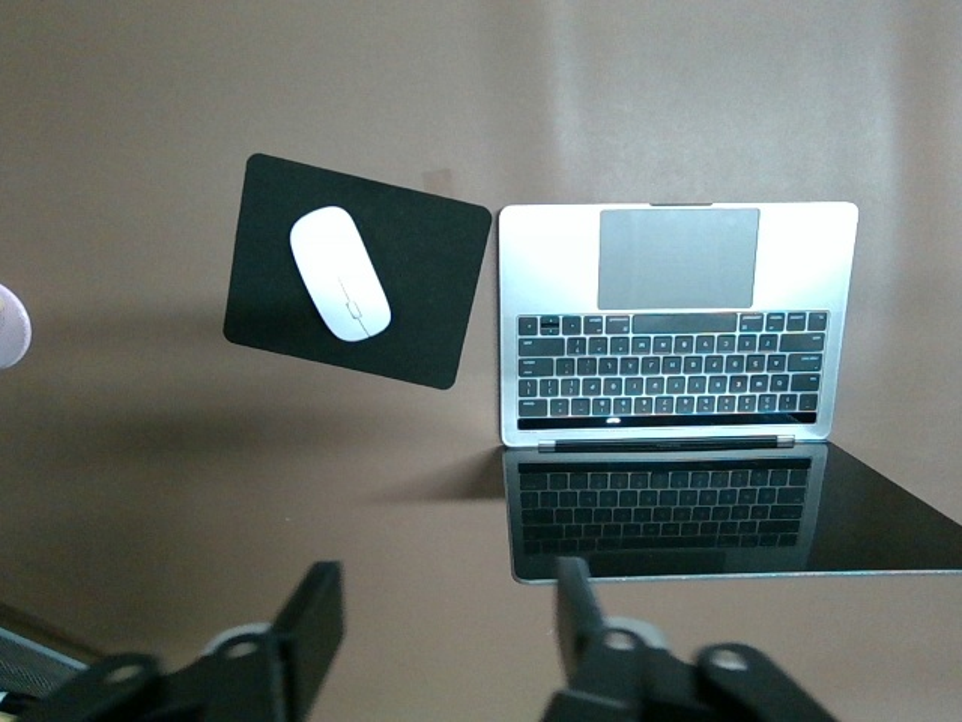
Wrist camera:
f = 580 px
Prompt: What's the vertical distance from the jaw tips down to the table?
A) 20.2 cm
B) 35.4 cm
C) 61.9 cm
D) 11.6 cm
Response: B)

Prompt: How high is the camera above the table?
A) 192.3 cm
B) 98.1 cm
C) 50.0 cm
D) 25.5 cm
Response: C)

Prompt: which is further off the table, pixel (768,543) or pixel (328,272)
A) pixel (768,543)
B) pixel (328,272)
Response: A)

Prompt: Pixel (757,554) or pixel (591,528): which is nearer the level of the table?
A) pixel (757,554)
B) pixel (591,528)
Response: B)

